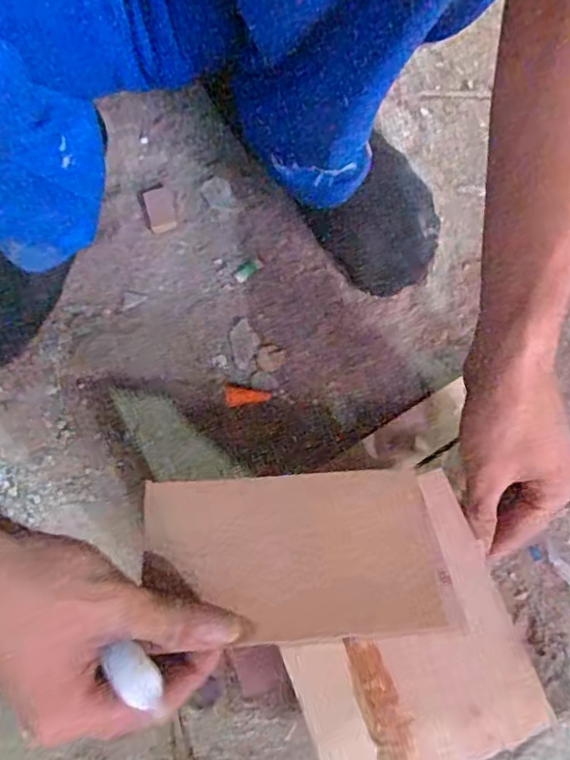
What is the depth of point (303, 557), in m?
0.329
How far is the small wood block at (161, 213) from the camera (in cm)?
48.7
